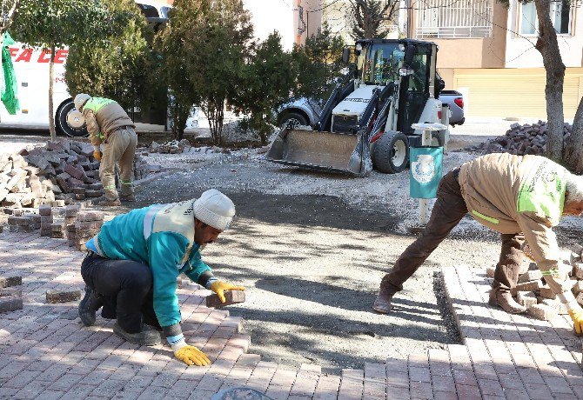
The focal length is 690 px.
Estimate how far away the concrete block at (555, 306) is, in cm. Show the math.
Edge pixels: (543, 298), (566, 313)
True size ≈ 21.6 cm
Apparent size = √((566 − 543)² + (313 − 298)²) = 27 px
Distance = focal length × true size / apparent size = 690 × 21.6 / 27 = 552.0 cm
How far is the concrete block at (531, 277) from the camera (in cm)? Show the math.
Edge pixels: (518, 279), (542, 274)
True size ≈ 19.9 cm
Apparent size = √((542 − 518)² + (279 − 274)²) = 25 px
Distance = focal length × true size / apparent size = 690 × 19.9 / 25 = 549.2 cm
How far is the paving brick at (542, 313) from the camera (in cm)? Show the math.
Edge pixels: (527, 308), (556, 315)
True size ≈ 21.8 cm
Apparent size = √((556 − 527)² + (315 − 308)²) = 30 px
Distance = focal length × true size / apparent size = 690 × 21.8 / 30 = 501.4 cm
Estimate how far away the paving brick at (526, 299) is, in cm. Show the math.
Edge pixels: (516, 299), (537, 299)
True size ≈ 16.3 cm
Apparent size = 537 − 516 = 21 px
Distance = focal length × true size / apparent size = 690 × 16.3 / 21 = 535.6 cm
